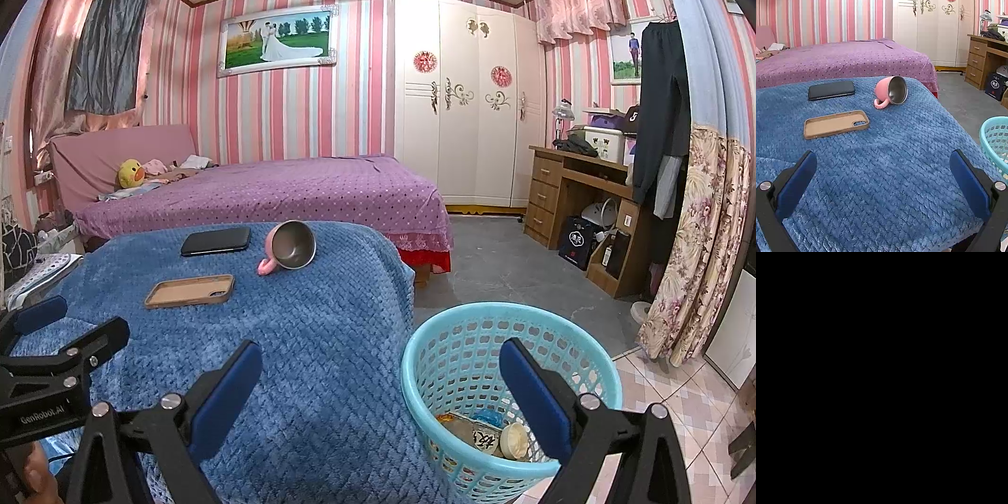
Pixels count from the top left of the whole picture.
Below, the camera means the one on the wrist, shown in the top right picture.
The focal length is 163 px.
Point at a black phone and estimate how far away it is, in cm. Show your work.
Pixel: (831, 90)
Edge pixels: (807, 93), (855, 86)
Size in the image = √((855 − 807)² + (93 − 86)²) = 49 px
Physical size ≈ 15.5 cm
Distance = focal length × physical size / size in the image = 163 × 15.5 / 49 = 51.6 cm
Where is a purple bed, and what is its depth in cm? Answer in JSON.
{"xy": [830, 63], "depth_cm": 109.6}
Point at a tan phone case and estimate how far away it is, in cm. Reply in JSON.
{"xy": [836, 124], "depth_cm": 36.3}
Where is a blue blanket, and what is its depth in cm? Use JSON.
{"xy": [882, 189], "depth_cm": 21.7}
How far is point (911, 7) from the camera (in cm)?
216.3
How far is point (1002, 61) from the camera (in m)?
1.708
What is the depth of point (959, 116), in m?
1.366
